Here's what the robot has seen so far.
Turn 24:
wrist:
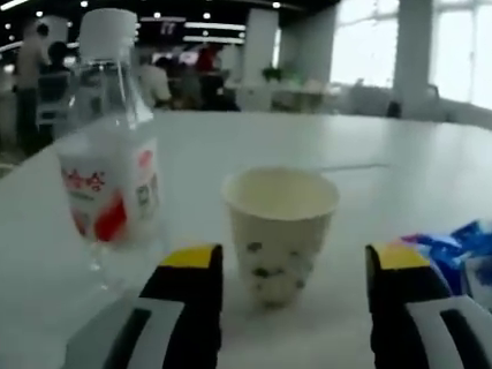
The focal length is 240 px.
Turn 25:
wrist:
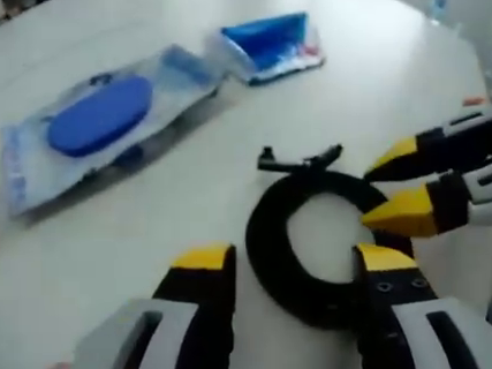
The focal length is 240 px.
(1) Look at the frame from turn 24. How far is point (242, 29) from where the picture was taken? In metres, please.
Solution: ~4.8 m
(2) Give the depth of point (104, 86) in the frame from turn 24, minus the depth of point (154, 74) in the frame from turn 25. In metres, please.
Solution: -0.1 m
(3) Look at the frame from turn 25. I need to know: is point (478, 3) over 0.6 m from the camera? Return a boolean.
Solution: True
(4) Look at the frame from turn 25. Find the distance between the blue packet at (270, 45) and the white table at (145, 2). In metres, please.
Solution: ~0.3 m
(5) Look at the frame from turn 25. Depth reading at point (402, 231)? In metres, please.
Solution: ~0.1 m
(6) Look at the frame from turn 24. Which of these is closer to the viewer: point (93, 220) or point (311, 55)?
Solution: Point (93, 220)
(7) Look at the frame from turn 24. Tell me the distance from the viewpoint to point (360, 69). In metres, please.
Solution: ~3.3 m
